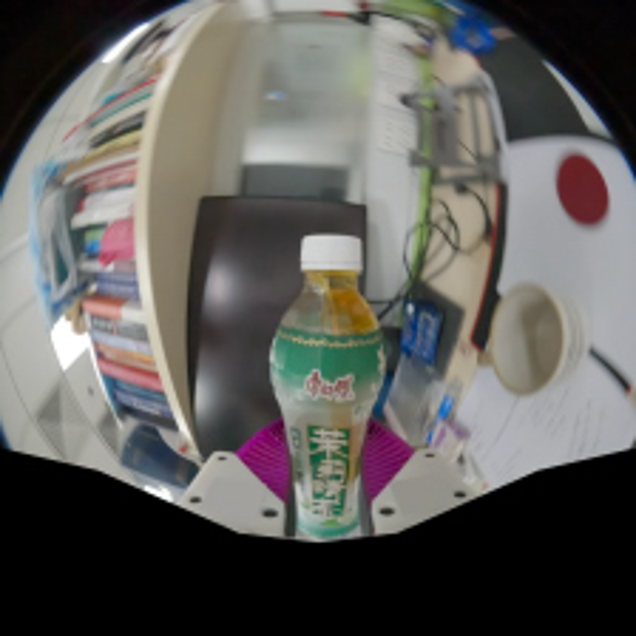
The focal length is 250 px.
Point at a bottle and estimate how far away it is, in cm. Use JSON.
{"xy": [327, 398], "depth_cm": 9.7}
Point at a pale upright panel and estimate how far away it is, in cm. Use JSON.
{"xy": [194, 171], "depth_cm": 34.3}
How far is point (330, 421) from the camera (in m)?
0.101
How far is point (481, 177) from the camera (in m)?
0.268
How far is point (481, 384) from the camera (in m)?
0.286
